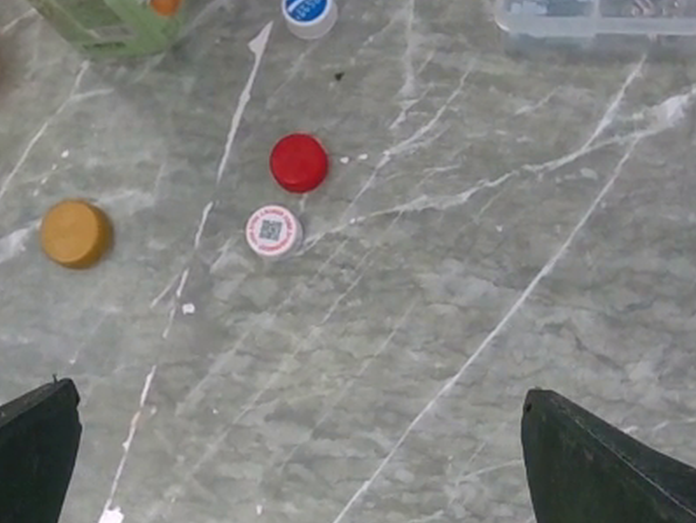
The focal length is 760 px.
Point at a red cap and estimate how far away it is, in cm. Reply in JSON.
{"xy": [298, 156], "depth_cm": 42.5}
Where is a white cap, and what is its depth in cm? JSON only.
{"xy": [308, 7], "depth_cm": 43.3}
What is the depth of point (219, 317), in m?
0.43
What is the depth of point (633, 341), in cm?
38.7
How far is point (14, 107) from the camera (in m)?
0.48
